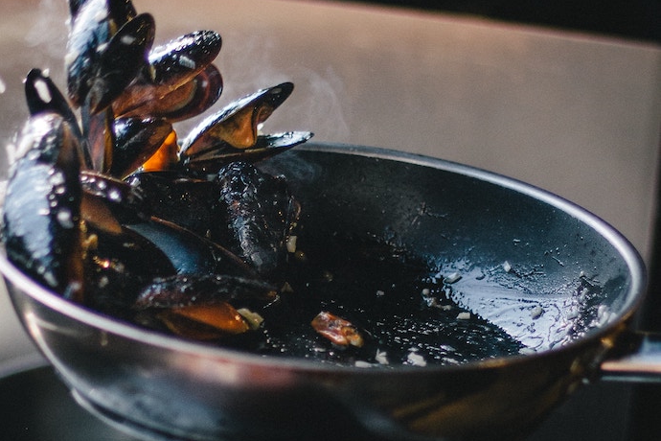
What distance separates the black mussel shell @ column 46, row 205 from the camera (m)?
Approximately 0.469 m.
Distance of the metal pan @ column 374, row 403 from the lens (m)?
Approximately 0.414 m.
Let me know the depth of the pile of mussels. Answer in m.
Approximately 0.550 m.
In terms of depth, which comes first from the camera: pixel column 95, row 204 or pixel column 305, row 252?
Pixel column 95, row 204.
Compare pixel column 384, row 255 with pixel column 321, row 351: which one is closer to the camera?
Pixel column 321, row 351.
From the metal pan @ column 374, row 403, how far is the black mussel shell @ column 46, row 205 (m)?
Approximately 0.154 m.
Find the real distance, not the image one, between the pile of mussels @ column 149, row 178 and pixel column 305, row 252. Answer in m.
Approximately 0.103 m.
